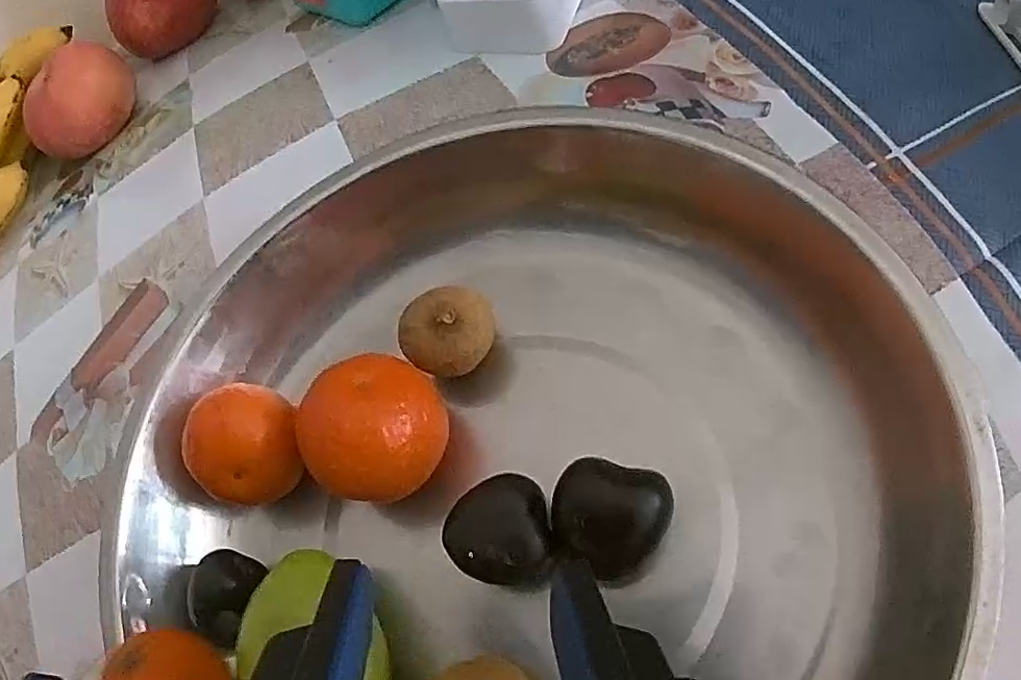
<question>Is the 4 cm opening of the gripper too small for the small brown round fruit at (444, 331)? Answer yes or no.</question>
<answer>No</answer>
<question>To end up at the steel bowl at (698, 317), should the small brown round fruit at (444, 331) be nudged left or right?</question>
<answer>right</answer>
